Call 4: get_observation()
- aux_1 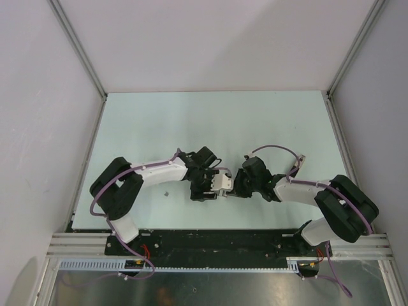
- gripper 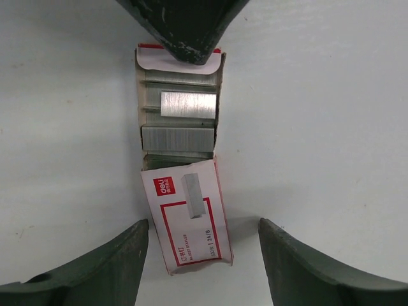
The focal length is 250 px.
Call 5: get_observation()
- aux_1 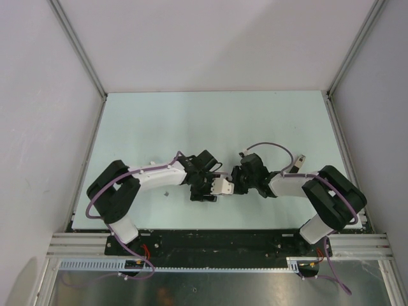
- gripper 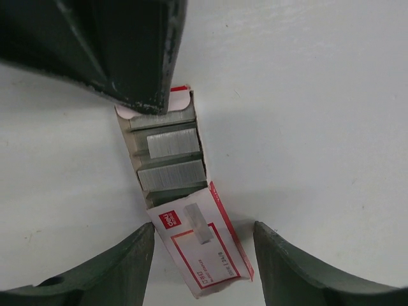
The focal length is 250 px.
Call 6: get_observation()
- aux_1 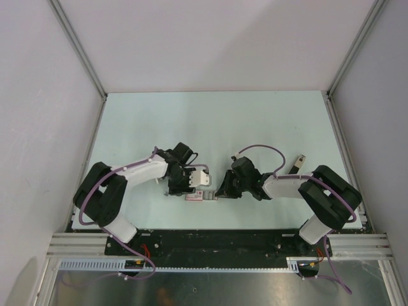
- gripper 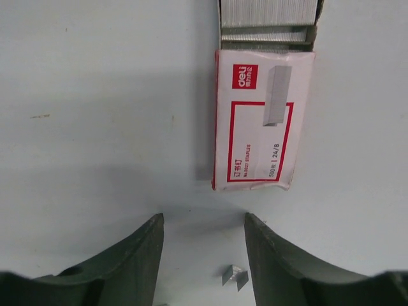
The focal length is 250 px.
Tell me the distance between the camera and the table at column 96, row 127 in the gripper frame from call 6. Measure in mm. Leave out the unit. 112
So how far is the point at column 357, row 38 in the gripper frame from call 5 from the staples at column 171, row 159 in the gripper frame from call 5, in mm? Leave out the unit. 97
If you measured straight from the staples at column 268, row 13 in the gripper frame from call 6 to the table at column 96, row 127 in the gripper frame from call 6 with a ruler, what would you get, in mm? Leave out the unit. 86
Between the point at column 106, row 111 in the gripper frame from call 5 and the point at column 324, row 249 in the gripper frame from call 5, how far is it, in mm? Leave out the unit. 149
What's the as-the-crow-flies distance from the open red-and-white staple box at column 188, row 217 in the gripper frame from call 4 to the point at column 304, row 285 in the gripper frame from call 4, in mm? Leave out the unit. 68
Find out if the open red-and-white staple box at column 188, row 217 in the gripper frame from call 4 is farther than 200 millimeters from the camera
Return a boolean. False
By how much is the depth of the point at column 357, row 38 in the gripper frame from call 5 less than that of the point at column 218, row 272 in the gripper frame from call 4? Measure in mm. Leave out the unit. 62
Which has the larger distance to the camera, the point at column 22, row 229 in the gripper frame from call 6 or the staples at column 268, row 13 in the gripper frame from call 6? point at column 22, row 229 in the gripper frame from call 6
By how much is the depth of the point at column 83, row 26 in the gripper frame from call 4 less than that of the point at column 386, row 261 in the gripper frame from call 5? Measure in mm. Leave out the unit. 48
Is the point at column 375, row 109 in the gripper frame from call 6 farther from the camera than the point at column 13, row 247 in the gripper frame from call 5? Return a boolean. False
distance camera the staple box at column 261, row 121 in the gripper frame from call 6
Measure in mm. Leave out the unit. 97
